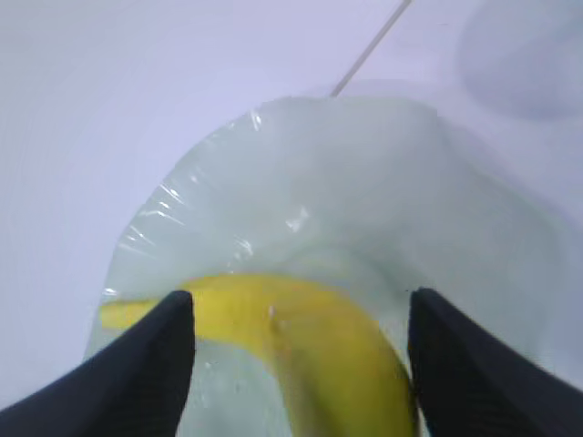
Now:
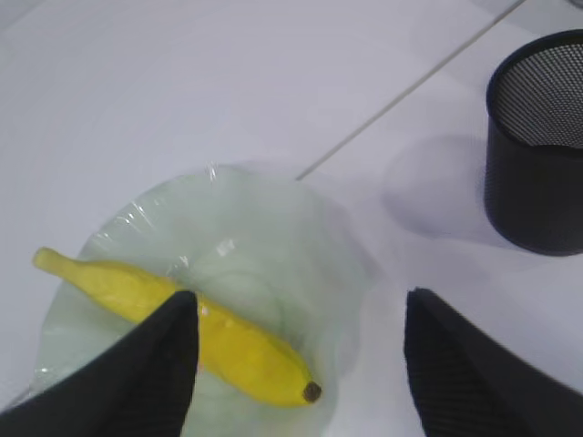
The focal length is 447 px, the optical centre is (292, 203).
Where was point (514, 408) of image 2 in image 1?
on the gripper
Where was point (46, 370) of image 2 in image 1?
hidden
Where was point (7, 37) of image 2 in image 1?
out of view
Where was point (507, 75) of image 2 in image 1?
out of view
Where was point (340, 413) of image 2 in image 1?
hidden
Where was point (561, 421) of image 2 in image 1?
on the gripper
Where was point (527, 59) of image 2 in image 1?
out of view
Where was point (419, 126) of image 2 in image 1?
out of view
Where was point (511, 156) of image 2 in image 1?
out of view
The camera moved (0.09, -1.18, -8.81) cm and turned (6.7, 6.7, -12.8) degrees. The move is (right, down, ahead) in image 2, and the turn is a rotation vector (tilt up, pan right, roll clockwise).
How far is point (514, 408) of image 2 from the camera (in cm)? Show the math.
In image 1: it moves with the camera, so can't triangulate
Estimated depth: about 6.7 cm
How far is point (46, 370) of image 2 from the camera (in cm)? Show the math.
In image 1: hidden, so can't triangulate
Estimated depth: about 29.9 cm
